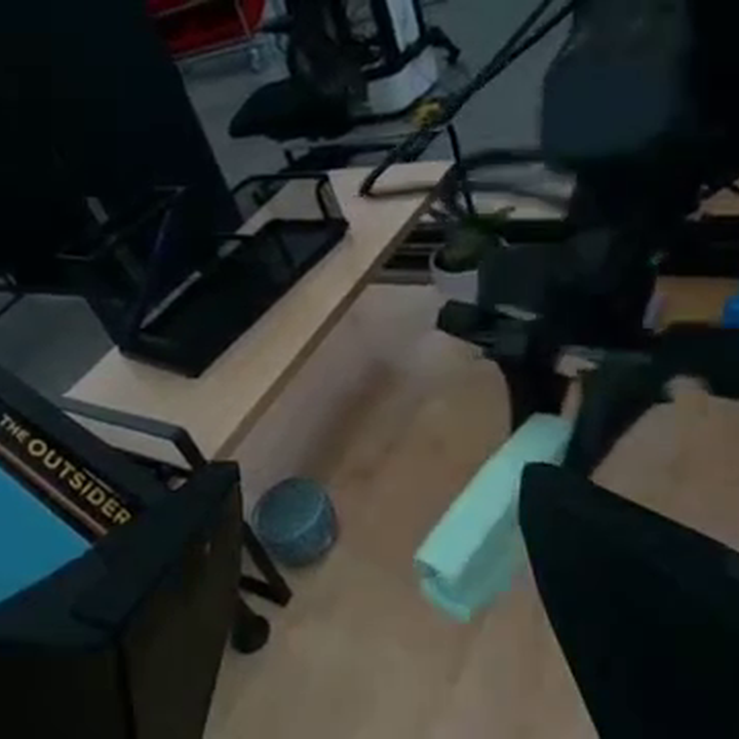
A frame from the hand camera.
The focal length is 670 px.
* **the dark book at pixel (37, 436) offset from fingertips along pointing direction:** 24 cm.
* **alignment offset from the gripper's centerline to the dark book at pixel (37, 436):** 17 cm to the left; 10 cm down.
